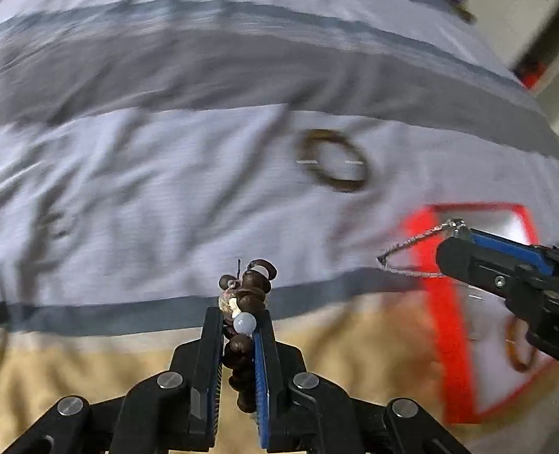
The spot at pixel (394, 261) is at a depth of 0.28 m.
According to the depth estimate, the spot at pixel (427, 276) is 0.28 m from the camera.
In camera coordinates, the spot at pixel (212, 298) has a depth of 0.22 m.
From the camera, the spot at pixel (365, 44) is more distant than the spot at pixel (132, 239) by 0.23 m.
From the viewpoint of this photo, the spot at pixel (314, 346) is 0.22 m away.
